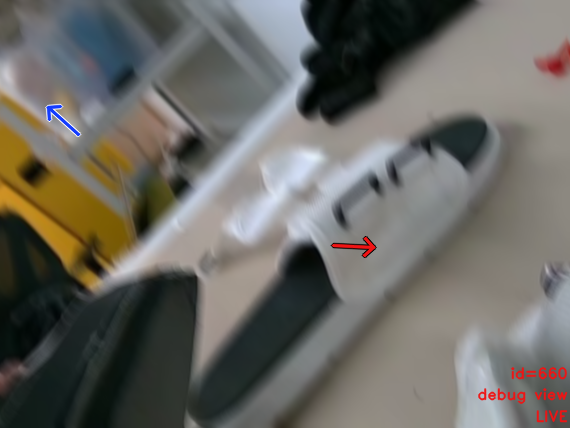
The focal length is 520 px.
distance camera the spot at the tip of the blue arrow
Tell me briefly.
Maybe 1.175m.
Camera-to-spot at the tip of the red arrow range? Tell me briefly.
0.273m or so.
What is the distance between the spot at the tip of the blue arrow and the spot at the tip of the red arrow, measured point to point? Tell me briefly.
~1.094m
